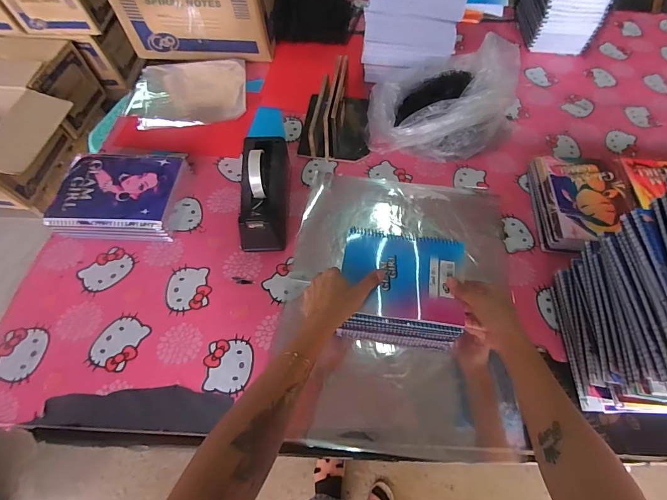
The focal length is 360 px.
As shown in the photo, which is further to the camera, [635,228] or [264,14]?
[264,14]

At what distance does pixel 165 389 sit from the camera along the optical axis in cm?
57.2

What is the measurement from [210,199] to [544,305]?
661 millimetres

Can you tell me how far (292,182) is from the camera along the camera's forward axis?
75.5 centimetres

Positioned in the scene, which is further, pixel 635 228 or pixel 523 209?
pixel 523 209

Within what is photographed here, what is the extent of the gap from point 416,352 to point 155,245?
505mm

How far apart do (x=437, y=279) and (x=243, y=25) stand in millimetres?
763

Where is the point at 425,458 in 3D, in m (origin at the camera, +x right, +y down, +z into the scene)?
(0.130, 0.287, 0.503)

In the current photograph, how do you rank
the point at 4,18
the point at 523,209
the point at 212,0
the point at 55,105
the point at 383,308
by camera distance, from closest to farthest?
the point at 383,308, the point at 523,209, the point at 212,0, the point at 55,105, the point at 4,18

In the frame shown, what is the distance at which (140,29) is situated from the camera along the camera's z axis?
92.5 cm

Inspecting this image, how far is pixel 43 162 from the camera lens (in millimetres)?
1842

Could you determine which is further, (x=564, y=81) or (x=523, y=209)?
(x=564, y=81)

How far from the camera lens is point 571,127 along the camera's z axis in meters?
0.813

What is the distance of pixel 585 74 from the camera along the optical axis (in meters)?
0.908

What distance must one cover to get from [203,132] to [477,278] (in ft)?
2.211

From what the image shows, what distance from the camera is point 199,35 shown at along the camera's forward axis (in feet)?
3.007

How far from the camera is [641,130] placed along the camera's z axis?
81.0 centimetres

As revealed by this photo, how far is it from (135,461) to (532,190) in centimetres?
153.6

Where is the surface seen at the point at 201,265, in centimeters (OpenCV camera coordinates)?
(-23.1, 2.6, 67.0)

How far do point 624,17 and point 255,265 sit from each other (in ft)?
4.361

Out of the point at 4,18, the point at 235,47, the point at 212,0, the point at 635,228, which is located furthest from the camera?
the point at 4,18

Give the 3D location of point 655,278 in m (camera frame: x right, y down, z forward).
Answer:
(0.371, 0.032, 0.383)

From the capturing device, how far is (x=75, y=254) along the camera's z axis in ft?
2.272
